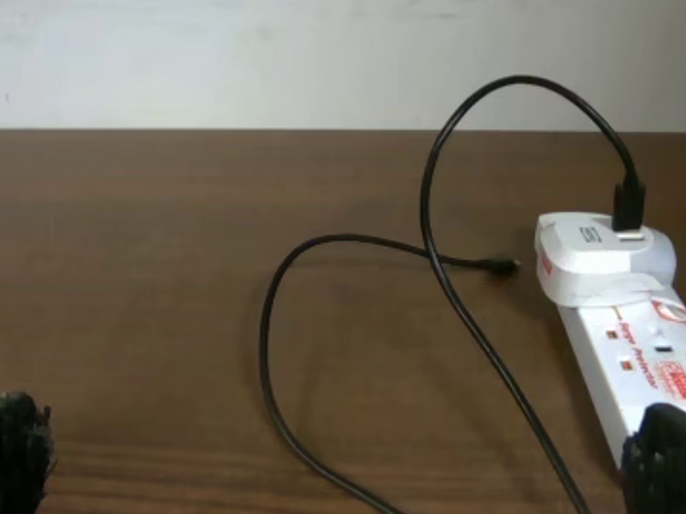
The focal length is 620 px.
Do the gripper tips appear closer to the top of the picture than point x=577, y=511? Yes.
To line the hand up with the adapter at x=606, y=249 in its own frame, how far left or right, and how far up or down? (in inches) Go 5.6 inches to the right and 3.6 inches down.
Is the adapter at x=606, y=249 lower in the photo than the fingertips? No.
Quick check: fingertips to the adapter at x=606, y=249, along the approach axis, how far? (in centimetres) Approx. 22.3 centimetres.
